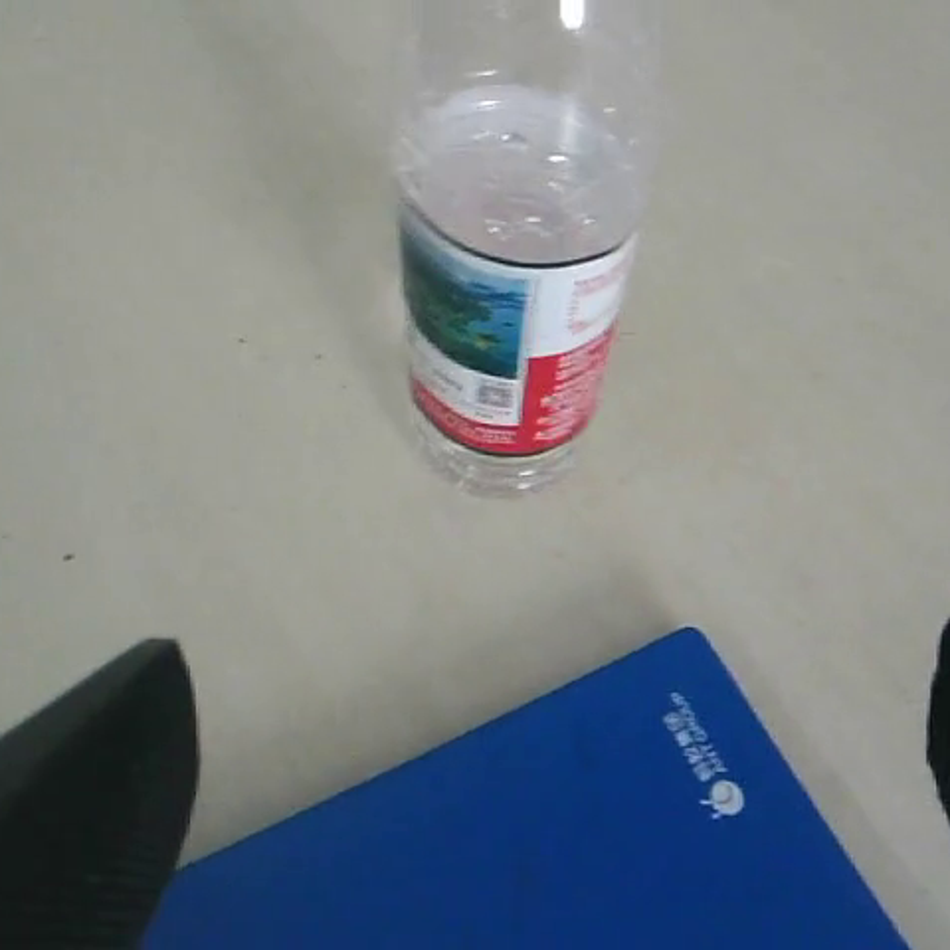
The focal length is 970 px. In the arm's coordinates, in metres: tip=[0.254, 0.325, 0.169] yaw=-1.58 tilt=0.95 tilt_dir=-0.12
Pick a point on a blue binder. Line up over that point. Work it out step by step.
Blue binder: at (622, 812)
Spot straight below the gripper: (456, 903)
Error right in the picture ≈ 0.045 m
Error up in the picture ≈ 0.023 m
Picture right, in the arm's axes = (cos(yaw), sin(yaw)) = (cos(-1.58), sin(-1.58)) = (-0.009, -1.000)
Picture up, in the arm's axes = (-sin(yaw), cos(yaw)) = (1.000, -0.009)
Move = error right × picture right + error up × picture up = 0.045 × (-0.009, -1.000) + 0.023 × (1.000, -0.009) = (0.023, -0.045) m
Goal = tip + move = (0.254, 0.325) + (0.023, -0.045) = (0.277, 0.280) m
Length of the move = √(0.023² + (-0.045)²) = 0.051 m
Lined up before moving (within 0.02 m)? 0.051 ≥ 0.02, so no
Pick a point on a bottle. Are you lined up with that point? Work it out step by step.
Bottle: at (525, 143)
Spot straight below the gripper: (456, 903)
Error right in the picture ≈ -0.004 m
Error up in the picture ≈ 0.132 m
Picture right, in the arm's axes = (cos(yaw), sin(yaw)) = (cos(-1.58), sin(-1.58)) = (-0.009, -1.000)
Picture up, in the arm's axes = (-sin(yaw), cos(yaw)) = (1.000, -0.009)
Move = error right × picture right + error up × picture up = -0.004 × (-0.009, -1.000) + 0.132 × (1.000, -0.009) = (0.132, 0.003) m
Goal = tip + move = (0.254, 0.325) + (0.132, 0.003) = (0.386, 0.328) m
Length of the move = √(0.132² + 0.003²) = 0.132 m
Lined up (within 0.02 m)? 0.132 ≥ 0.02, so no
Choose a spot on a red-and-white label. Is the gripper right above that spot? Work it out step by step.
Red-and-white label: at (507, 337)
Spot straight below the gripper: (456, 903)
Error right in the picture ≈ -0.002 m
Error up in the picture ≈ 0.116 m
Picture right, in the arm's axes = (cos(yaw), sin(yaw)) = (cos(-1.58), sin(-1.58)) = (-0.009, -1.000)
Picture up, in the arm's axes = (-sin(yaw), cos(yaw)) = (1.000, -0.009)
Move = error right × picture right + error up × picture up = -0.002 × (-0.009, -1.000) + 0.116 × (1.000, -0.009) = (0.116, 0.001) m
Goal = tip + move = (0.254, 0.325) + (0.116, 0.001) = (0.370, 0.326) m
Length of the move = √(0.116² + 0.001²) = 0.116 m
Lined up (within 0.02 m)? 0.116 ≥ 0.02, so no
